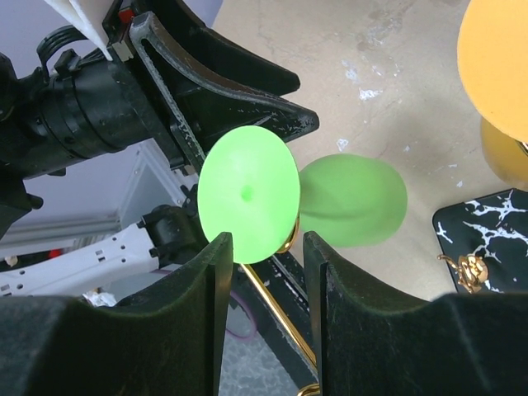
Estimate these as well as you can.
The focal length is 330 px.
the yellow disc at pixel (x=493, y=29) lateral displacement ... right 0.07 meters
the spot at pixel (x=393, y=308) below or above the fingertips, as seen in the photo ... below
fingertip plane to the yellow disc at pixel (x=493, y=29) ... 0.03 meters
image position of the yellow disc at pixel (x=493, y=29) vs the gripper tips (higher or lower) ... higher
